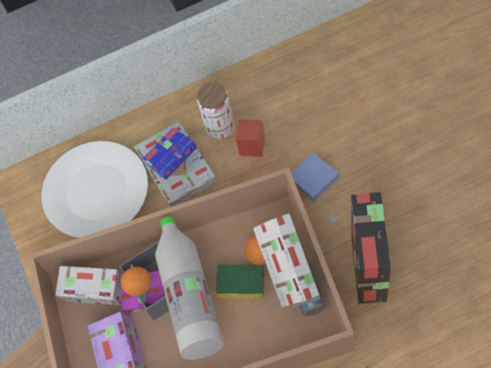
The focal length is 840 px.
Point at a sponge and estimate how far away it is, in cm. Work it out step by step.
Location: (240, 281)
Opposite edges: (216, 281), (263, 281)
Size in the image = 263 - 216 = 47 px
Physical size ≈ 10.2 cm
Distance from the camera = focal length * physical size / size in the image = 840 * 10.2 / 47 = 182.3 cm
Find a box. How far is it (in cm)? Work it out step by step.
Location: (89, 285)
Opposite edges: (57, 283), (122, 287)
Size in the image = sqrt((122 - 57)^2 + (287 - 283)^2) = 65 px
Physical size ≈ 13.7 cm
Distance from the camera = focal length * physical size / size in the image = 840 * 13.7 / 65 = 177.0 cm
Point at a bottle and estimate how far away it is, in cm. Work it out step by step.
Location: (187, 294)
Opposite edges: (167, 217), (204, 356)
Size in the image = sqrt((204 - 167)^2 + (356 - 217)^2) = 144 px
Physical size ≈ 31.7 cm
Distance from the camera = focal length * physical size / size in the image = 840 * 31.7 / 144 = 184.9 cm
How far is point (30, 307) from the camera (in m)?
2.692
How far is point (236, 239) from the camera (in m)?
1.924
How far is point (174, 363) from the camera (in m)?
1.810
